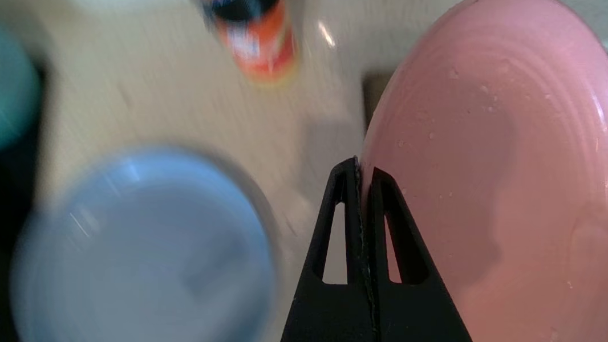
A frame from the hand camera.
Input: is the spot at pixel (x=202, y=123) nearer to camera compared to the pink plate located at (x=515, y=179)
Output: no
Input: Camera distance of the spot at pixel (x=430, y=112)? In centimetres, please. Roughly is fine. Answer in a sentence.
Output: The spot at pixel (x=430, y=112) appears at a camera distance of 15 centimetres.
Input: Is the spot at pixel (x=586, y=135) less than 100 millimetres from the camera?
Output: no
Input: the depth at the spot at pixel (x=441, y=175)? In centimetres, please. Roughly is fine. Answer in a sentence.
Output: The range from the camera to the spot at pixel (x=441, y=175) is 16 centimetres.
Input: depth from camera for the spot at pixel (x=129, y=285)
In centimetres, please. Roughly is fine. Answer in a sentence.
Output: The z-distance from the camera to the spot at pixel (x=129, y=285) is 30 centimetres.
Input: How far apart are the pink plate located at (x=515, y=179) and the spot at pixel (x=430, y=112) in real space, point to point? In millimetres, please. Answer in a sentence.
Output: The Euclidean distance from the pink plate located at (x=515, y=179) to the spot at pixel (x=430, y=112) measures 65 millimetres.
